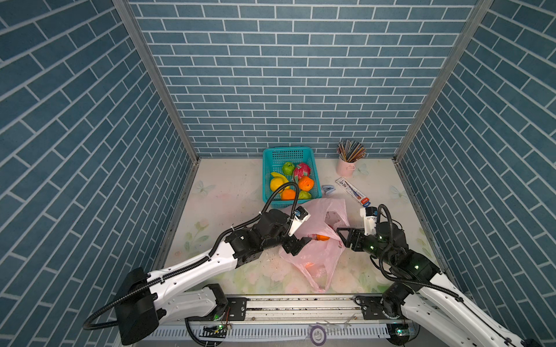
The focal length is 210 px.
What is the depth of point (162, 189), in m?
0.95
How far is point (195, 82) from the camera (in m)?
0.93
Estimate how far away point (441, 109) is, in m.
0.93
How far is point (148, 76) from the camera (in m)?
0.87
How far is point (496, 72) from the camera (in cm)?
68.5
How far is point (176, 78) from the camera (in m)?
0.91
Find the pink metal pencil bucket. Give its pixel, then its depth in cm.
(344, 169), 110.1 cm
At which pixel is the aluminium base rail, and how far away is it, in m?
(279, 311), 0.759 m
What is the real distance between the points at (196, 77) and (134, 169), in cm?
45.2
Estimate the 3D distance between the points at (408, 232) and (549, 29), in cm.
75.1
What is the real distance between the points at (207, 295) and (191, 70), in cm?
84.8
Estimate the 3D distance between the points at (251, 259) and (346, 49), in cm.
82.8
